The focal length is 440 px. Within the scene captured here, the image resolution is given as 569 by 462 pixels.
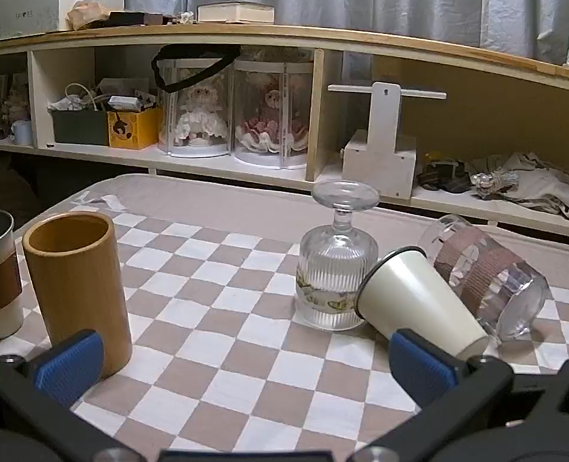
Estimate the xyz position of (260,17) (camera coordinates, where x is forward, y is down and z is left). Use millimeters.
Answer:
(826, -431, 43)

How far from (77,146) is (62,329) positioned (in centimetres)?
84.4

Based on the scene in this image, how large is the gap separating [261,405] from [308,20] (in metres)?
0.950

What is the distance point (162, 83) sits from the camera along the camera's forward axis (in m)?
0.899

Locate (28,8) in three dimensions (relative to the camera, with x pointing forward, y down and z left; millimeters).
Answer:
(836, -536, 602)

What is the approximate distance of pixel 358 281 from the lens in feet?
1.275

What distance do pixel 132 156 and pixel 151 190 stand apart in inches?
7.43

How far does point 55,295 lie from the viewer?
0.940ft

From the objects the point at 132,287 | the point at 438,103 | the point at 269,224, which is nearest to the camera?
the point at 132,287

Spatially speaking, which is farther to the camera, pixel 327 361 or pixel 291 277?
pixel 291 277

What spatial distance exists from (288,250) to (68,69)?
88.7 cm

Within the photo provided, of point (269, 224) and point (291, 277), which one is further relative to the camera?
point (269, 224)

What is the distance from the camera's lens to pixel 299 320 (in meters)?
0.417

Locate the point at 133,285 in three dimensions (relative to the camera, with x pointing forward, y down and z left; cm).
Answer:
(44.9, 5.8, 15.8)

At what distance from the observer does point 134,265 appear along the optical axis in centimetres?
48.2

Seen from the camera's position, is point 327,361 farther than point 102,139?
No

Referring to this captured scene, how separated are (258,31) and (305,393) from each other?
2.099 feet

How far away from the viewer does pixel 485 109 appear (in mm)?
920

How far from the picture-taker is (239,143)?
0.961 m

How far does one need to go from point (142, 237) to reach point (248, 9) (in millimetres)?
514

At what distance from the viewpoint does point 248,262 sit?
0.507m

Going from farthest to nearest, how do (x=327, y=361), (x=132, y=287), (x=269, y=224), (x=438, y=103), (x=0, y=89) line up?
1. (x=0, y=89)
2. (x=438, y=103)
3. (x=269, y=224)
4. (x=132, y=287)
5. (x=327, y=361)

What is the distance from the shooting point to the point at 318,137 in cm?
81.1
